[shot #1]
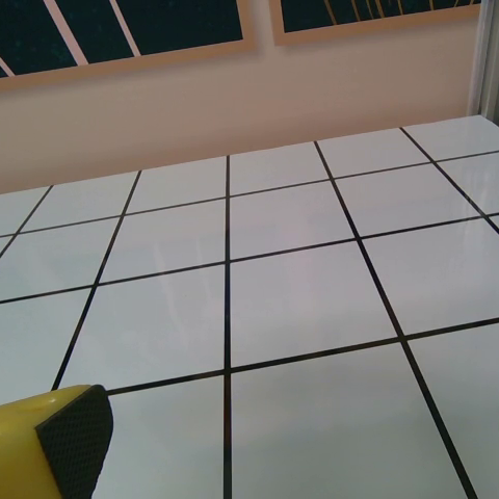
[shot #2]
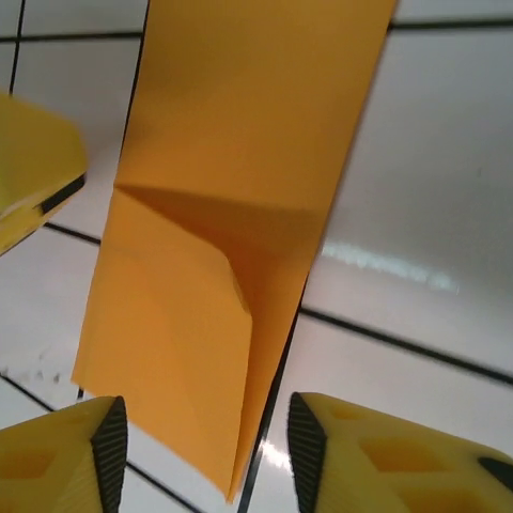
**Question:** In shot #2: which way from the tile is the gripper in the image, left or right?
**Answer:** left

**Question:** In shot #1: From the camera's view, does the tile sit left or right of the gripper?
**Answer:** right

